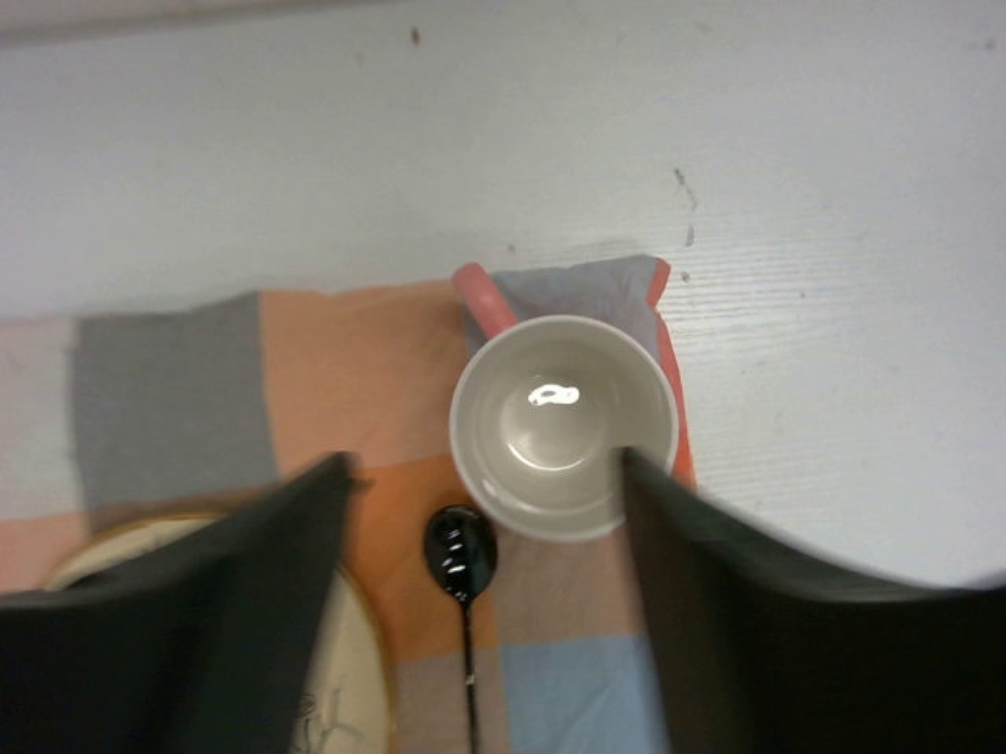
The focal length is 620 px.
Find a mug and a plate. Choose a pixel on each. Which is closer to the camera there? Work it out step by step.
Mug: at (568, 428), depth: about 27.8 cm
Plate: at (343, 713), depth: about 31.5 cm
Depths: 27.8 < 31.5
Answer: mug
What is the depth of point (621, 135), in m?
0.33
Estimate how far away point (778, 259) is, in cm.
32.6
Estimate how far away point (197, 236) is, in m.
0.34
